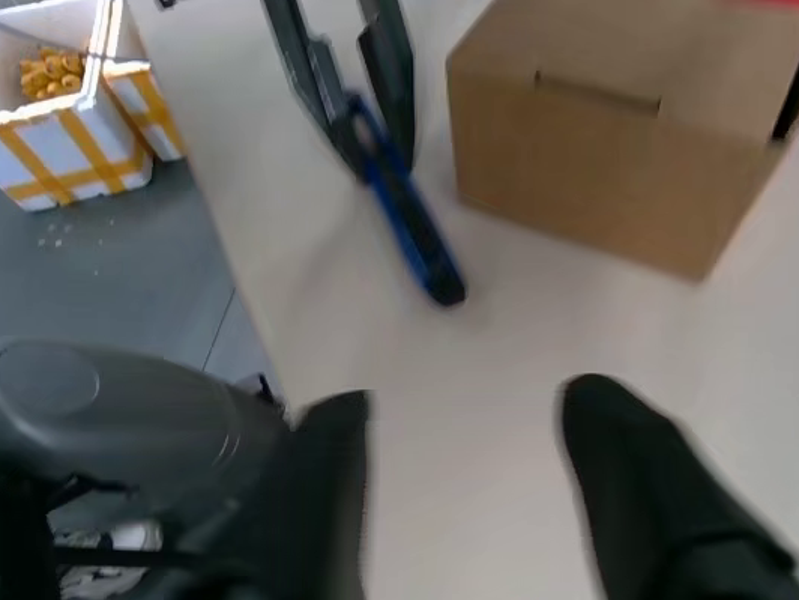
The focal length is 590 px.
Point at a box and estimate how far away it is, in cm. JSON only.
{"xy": [624, 127], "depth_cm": 16.7}
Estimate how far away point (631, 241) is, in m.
0.202
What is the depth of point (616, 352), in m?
0.200
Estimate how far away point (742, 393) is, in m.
0.187
